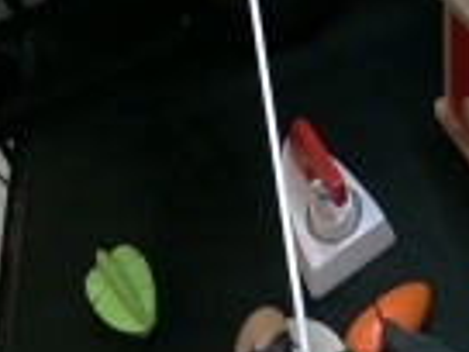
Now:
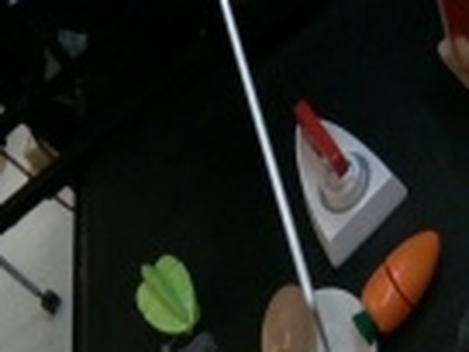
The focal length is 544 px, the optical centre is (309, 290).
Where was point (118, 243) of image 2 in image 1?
[62, 220]
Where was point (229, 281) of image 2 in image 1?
[192, 288]
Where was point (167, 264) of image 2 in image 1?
[126, 254]
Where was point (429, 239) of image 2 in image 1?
[420, 291]
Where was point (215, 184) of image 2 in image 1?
[182, 183]
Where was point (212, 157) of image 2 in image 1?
[180, 153]
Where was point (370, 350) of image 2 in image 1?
out of view
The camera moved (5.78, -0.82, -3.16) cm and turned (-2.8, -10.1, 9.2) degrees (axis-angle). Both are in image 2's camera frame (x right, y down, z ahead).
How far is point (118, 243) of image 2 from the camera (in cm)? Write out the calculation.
In image 1: (62, 220)
Lens distortion: small, but non-square pixels can throw off triangulation
Estimated depth ≈ 62.8 cm
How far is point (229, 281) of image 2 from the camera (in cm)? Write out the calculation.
In image 1: (192, 288)
Lens distortion: small
With the camera's turn undone = (192, 288) rotated by (2.8, 10.1, -9.2) degrees = (288, 273)
Shift in x = 288 − 229 = 59 px
Pixels from centre = 288 − 309 = -21 px
Depth = (focal length × move right − pixels from centre × move ahead) / shift = (544 × 5.78 − (-21) × (-3.16)) / 59 = (3144.32 − 66.36) / 59 = 3077.96 / 59 = 52.2 cm
